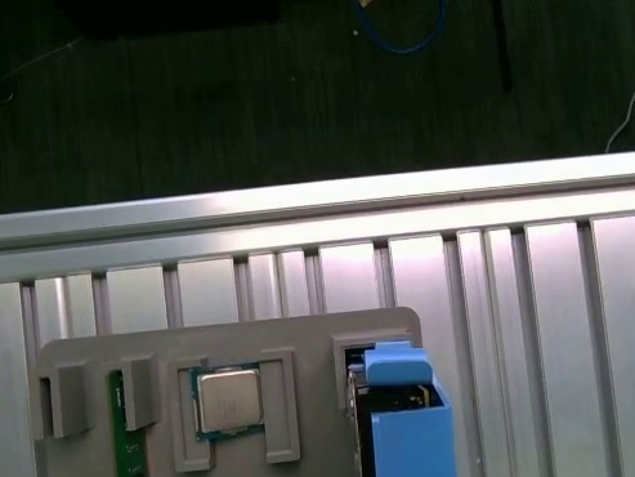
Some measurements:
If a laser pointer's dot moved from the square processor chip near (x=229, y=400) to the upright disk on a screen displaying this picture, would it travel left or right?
Right.
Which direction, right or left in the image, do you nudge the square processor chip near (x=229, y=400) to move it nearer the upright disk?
Right.
